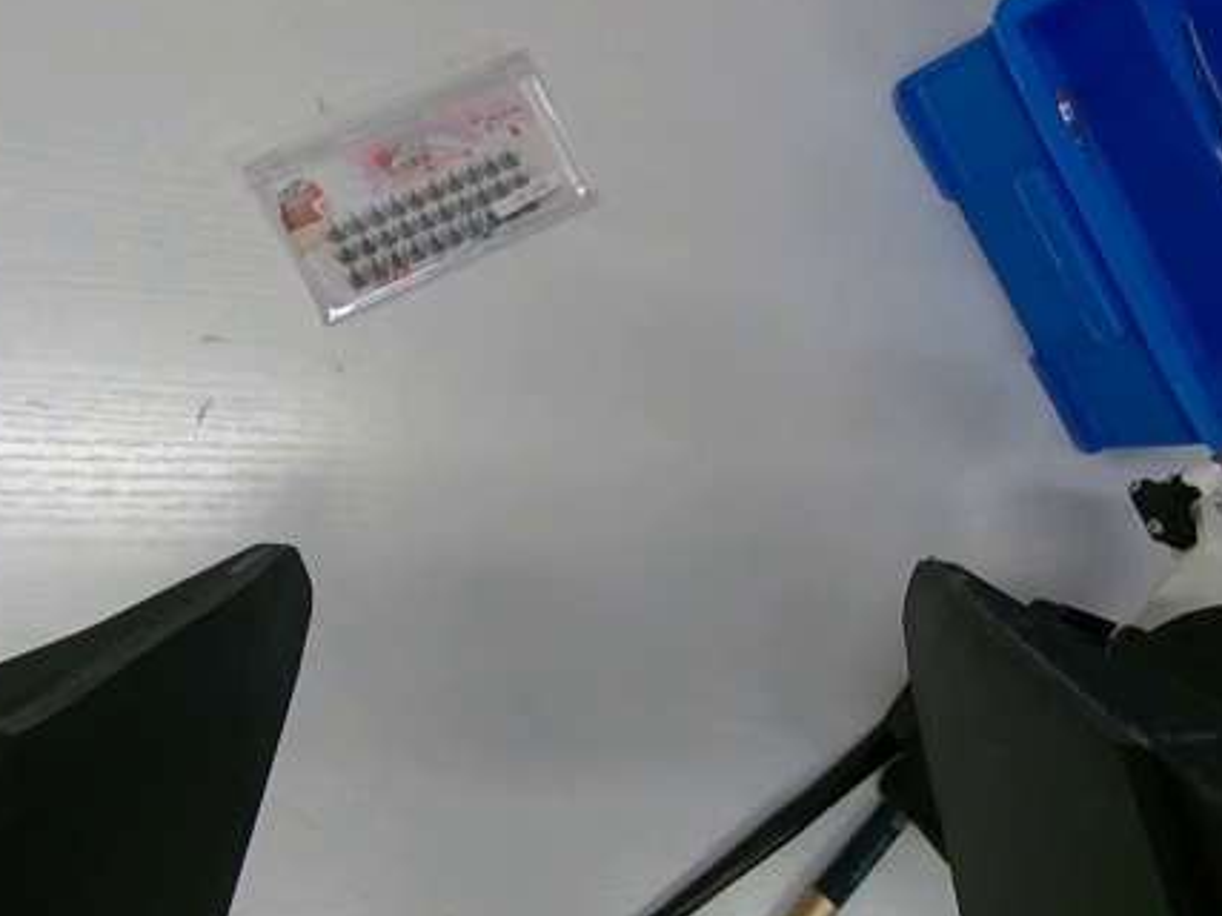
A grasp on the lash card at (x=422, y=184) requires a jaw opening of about 6.7cm.
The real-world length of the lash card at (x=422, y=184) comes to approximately 11.5cm.
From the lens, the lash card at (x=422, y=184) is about 42.7cm away.
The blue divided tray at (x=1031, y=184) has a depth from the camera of 43.8cm.
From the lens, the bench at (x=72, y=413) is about 38.8cm away.
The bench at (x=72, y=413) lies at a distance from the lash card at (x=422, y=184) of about 14.9cm.
